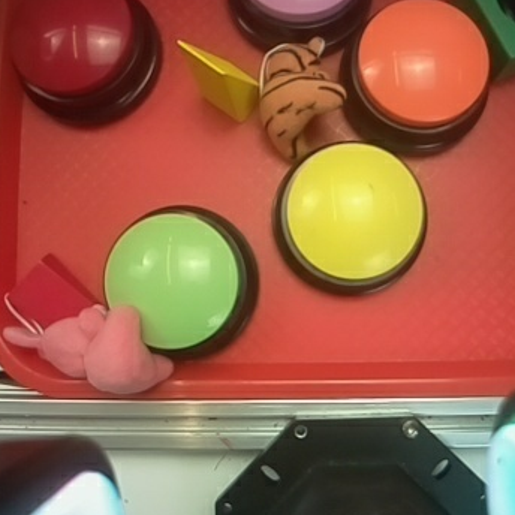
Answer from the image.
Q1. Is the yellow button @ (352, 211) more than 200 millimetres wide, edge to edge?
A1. No

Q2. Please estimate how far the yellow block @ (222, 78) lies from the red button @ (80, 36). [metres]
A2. ~0.090 metres

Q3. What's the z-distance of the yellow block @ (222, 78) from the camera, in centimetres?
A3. ~23.6 centimetres

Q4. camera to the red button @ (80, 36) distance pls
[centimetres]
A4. ~25.5 centimetres

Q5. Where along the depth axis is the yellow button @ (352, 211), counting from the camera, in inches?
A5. ~10.0 inches

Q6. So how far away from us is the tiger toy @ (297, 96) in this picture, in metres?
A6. ~0.245 metres

